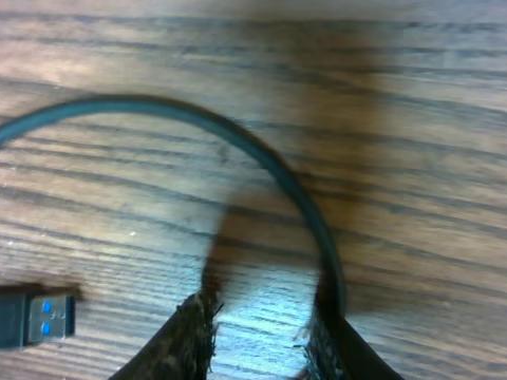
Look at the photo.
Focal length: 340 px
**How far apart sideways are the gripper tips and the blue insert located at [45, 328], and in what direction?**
It's 0.065 m to the left.

